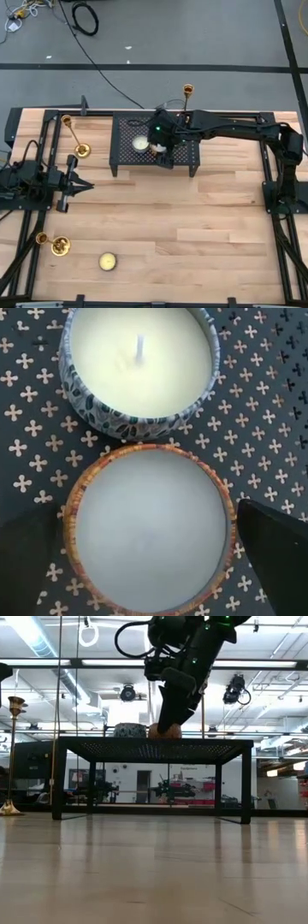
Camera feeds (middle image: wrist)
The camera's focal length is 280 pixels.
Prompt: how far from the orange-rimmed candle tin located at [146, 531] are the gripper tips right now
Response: The orange-rimmed candle tin located at [146, 531] is 13mm away.

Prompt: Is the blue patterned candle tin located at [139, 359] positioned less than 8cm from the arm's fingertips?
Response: Yep

